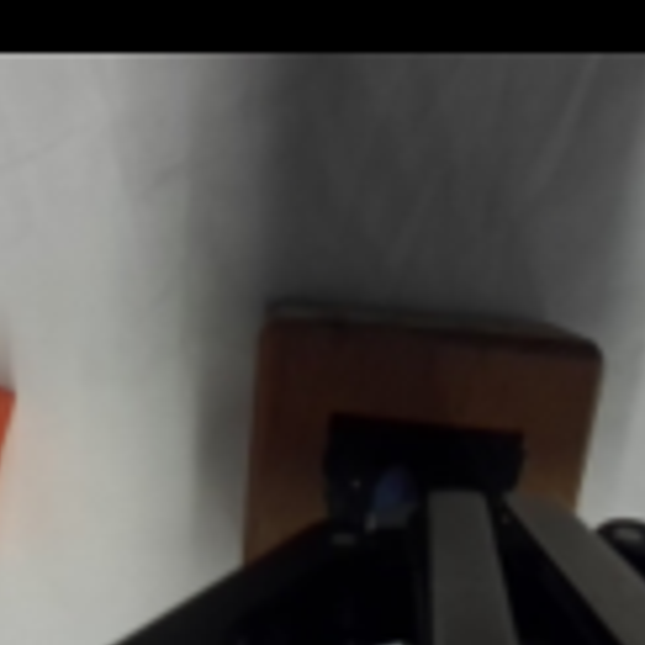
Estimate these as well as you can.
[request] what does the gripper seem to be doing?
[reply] it seems to be reaching toward the dark opening in a brown wooden-looking object.
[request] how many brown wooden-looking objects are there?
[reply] there is one brown wooden-looking object.
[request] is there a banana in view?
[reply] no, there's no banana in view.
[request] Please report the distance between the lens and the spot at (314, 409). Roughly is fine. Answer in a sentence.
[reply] The distance from the camera to the spot at (314, 409) is 160mm.
